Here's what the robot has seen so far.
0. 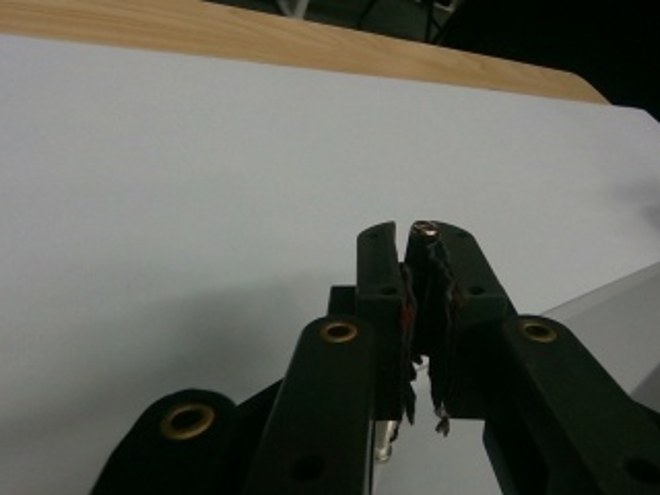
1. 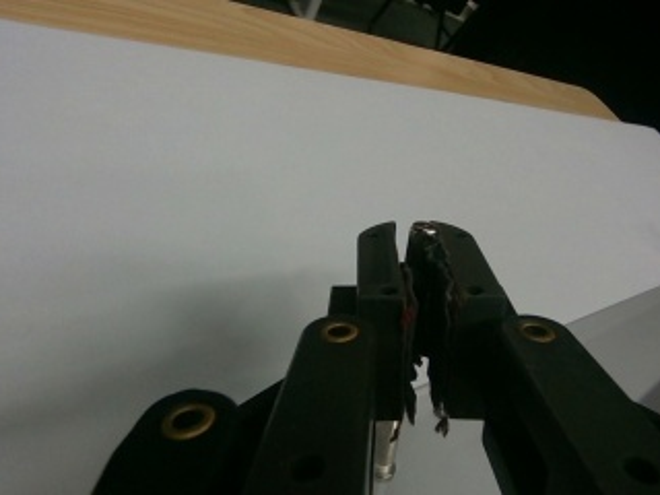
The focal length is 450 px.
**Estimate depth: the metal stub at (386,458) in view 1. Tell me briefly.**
Approximately 100 mm.

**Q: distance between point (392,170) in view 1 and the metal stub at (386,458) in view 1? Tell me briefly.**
It's about 144 mm.

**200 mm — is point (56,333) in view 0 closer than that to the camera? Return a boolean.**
True

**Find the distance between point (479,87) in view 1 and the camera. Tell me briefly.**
It's about 386 mm away.

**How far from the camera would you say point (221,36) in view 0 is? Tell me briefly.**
Roughly 272 mm.

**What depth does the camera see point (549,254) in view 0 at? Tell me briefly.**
It's 225 mm away.

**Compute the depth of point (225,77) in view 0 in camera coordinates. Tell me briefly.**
Estimated at 214 mm.

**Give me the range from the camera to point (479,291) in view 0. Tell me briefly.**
Maybe 80 mm.

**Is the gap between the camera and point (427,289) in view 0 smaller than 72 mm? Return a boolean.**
False

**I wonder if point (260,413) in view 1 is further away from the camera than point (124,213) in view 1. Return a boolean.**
False

